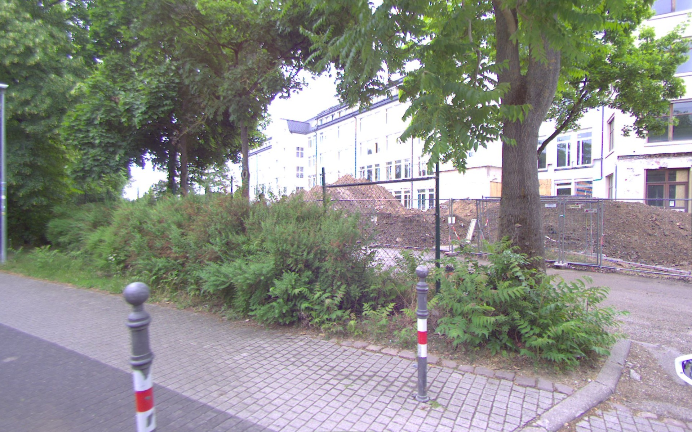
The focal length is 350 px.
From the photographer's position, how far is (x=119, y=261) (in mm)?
7363

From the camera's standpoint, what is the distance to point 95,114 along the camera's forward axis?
8.67 meters

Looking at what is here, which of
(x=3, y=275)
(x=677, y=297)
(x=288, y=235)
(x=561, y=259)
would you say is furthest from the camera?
(x=561, y=259)

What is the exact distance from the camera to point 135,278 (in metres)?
6.05

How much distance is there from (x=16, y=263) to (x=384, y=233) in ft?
41.3

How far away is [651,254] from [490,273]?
12213 mm

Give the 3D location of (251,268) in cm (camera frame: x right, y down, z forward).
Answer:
(-124, 61, 452)

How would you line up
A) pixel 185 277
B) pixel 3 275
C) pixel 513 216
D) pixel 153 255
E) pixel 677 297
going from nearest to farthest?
pixel 513 216 → pixel 185 277 → pixel 153 255 → pixel 677 297 → pixel 3 275

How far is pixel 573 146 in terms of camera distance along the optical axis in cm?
3179

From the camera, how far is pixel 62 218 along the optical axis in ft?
35.5

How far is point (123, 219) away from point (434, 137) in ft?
20.0

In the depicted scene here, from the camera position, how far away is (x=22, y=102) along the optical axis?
1034 cm

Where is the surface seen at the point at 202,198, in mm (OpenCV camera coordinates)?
(-2922, -389, 7068)

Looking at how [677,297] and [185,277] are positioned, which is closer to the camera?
[185,277]

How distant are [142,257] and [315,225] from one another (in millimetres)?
3159

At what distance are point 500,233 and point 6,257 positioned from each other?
13.1m

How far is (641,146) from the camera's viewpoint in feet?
78.1

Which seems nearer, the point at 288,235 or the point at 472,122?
the point at 472,122

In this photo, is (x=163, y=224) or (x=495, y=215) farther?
(x=163, y=224)

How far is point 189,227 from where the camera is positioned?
18.8ft

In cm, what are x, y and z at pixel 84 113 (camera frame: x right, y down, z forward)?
(-660, -254, 887)

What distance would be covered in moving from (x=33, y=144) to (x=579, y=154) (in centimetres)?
4383

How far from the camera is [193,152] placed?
46.1 ft
